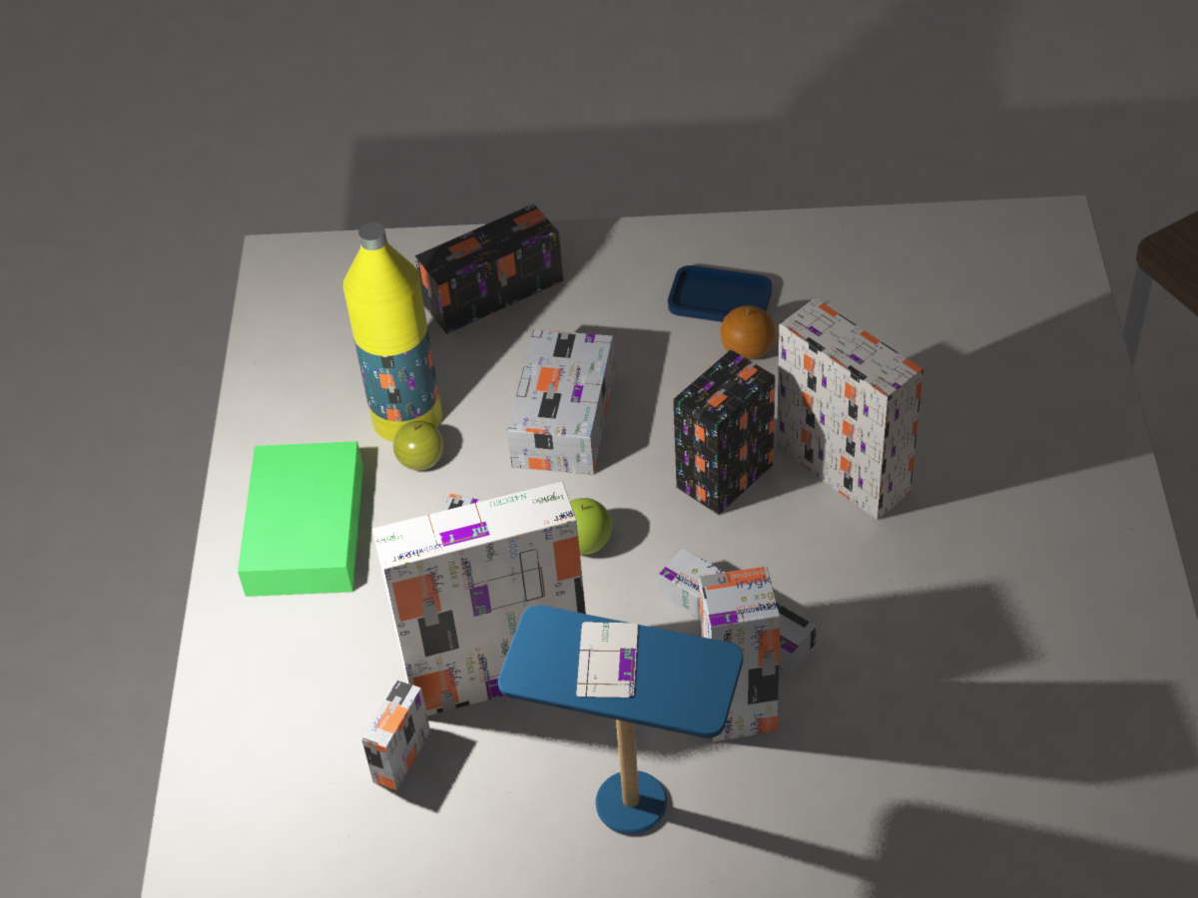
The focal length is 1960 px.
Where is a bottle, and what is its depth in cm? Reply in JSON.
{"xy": [390, 335], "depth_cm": 226.1}
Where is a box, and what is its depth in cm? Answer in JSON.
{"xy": [847, 407], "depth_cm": 219.6}
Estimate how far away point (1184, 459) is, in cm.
334.9
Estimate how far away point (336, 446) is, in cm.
233.8
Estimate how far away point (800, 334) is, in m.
2.192
